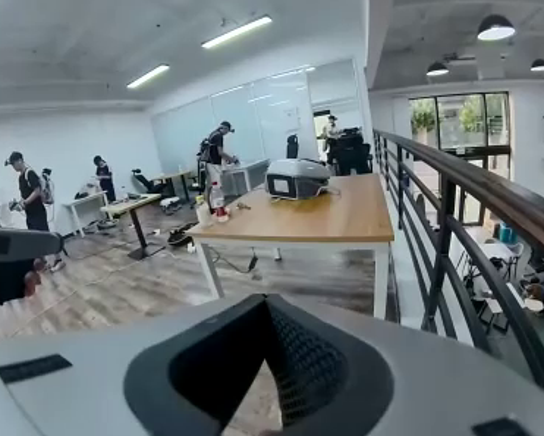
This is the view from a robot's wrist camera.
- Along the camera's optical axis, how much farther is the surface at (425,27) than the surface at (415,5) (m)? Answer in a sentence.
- The distance from the camera to the surface at (425,27) minus the distance to the surface at (415,5) comes out to 0.75m.
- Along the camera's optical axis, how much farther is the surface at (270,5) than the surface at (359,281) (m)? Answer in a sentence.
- The distance from the camera to the surface at (270,5) minus the distance to the surface at (359,281) comes out to 1.22m.
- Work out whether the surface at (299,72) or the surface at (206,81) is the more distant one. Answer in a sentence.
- Checking the surface at (299,72) against the surface at (206,81), the farther from the camera turns out to be the surface at (206,81).
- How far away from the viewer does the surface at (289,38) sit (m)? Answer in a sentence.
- From the lens, the surface at (289,38) is about 3.36m away.
